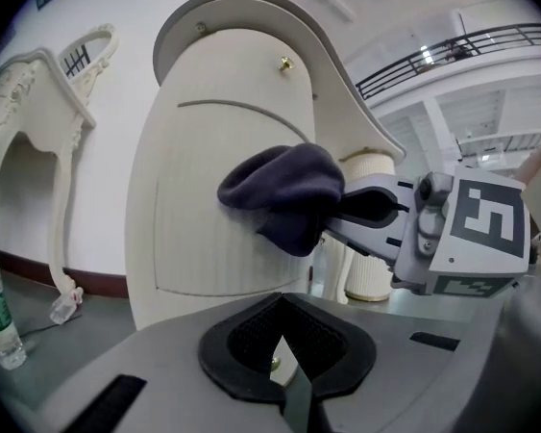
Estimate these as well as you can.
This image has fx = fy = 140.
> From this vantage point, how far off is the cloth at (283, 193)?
128 mm.
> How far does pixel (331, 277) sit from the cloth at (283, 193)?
386 mm.
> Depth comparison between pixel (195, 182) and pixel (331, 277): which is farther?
Pixel (331, 277).
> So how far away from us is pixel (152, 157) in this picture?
149 mm.
